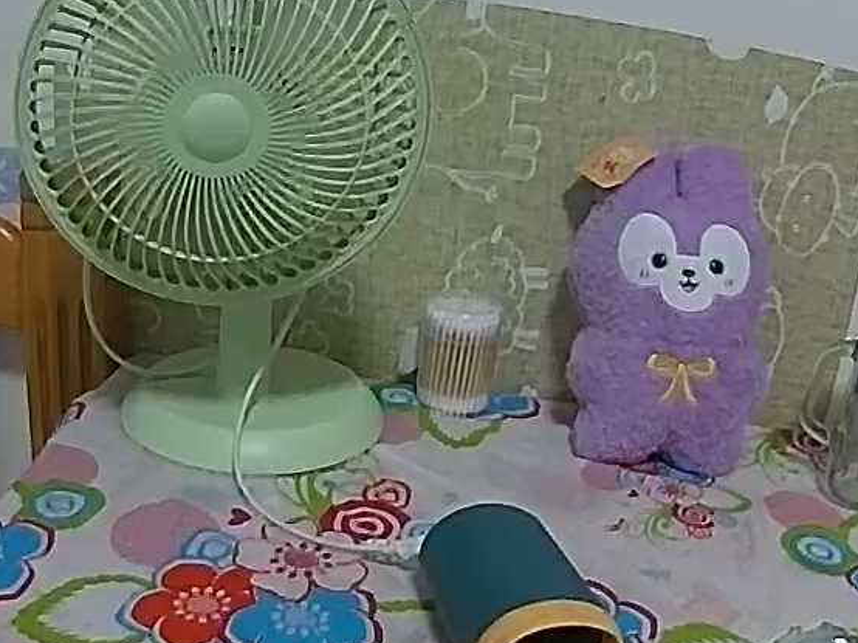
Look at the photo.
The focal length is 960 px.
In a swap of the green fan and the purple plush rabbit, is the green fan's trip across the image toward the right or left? Right.
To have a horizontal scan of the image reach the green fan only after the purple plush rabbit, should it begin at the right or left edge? Right.
